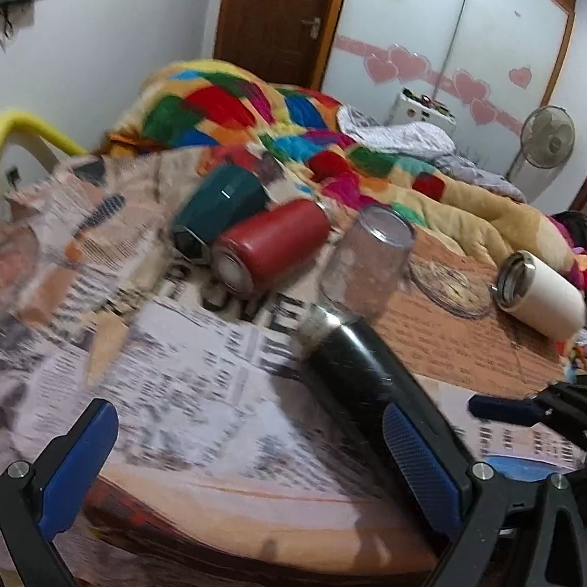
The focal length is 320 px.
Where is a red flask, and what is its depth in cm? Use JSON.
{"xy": [273, 243], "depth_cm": 25.8}
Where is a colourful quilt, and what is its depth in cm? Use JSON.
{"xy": [207, 102], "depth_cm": 59.4}
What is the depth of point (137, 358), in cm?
23.6
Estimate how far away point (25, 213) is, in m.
0.399
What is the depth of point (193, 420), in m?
0.213
